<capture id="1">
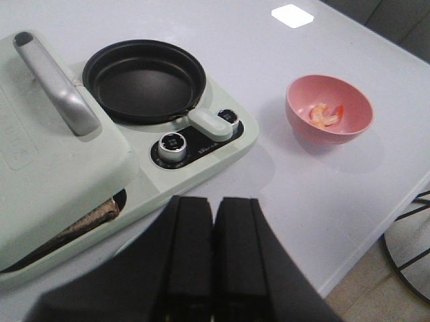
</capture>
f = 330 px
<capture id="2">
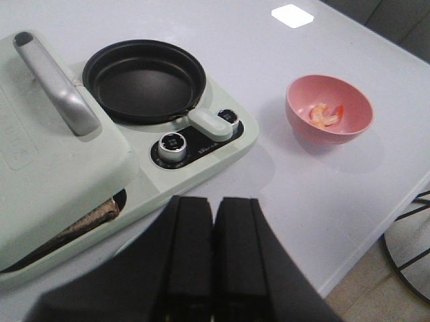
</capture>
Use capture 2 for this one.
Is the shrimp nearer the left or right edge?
right
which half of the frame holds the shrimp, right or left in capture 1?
right
